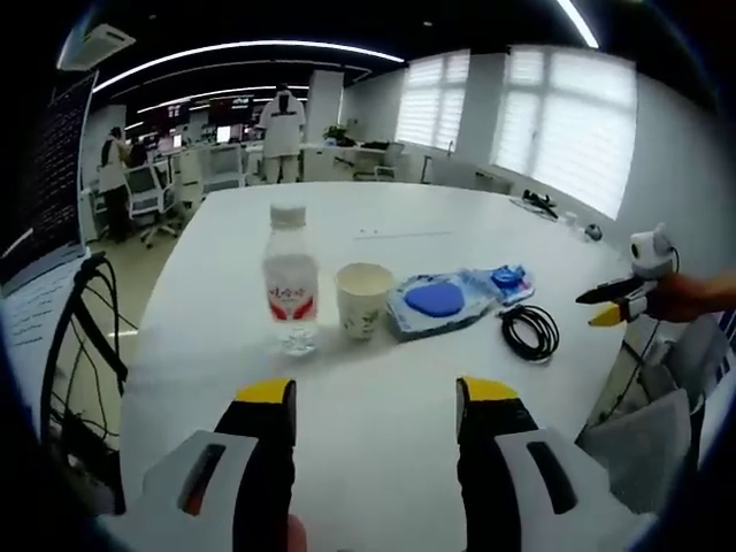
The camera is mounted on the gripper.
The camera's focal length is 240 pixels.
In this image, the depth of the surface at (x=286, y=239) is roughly 20.0 centimeters.
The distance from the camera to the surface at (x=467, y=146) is 291.4 centimeters.
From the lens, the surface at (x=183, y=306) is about 29.8 centimeters away.
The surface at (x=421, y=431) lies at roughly 21.0 centimeters from the camera.
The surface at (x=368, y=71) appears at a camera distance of 437.7 centimeters.
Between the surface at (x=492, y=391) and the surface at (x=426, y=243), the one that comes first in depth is the surface at (x=492, y=391).
